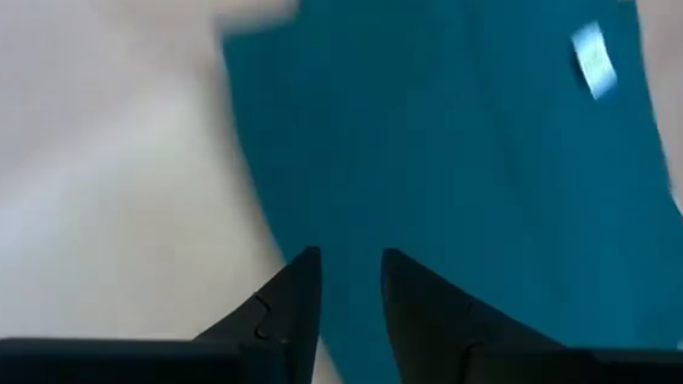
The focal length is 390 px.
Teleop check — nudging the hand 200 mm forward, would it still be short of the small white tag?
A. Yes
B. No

B.

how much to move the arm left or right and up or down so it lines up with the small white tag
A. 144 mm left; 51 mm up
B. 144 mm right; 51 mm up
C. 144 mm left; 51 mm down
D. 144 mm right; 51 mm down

B.

